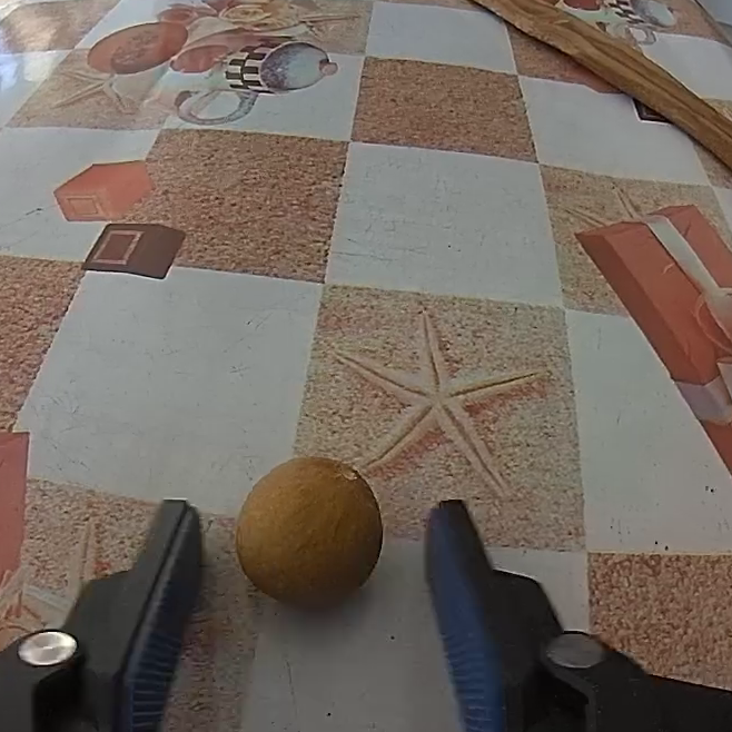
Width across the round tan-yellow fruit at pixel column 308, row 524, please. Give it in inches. Roughly 0.9 in.
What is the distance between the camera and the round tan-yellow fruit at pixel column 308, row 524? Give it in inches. Roughly 4.2 in.
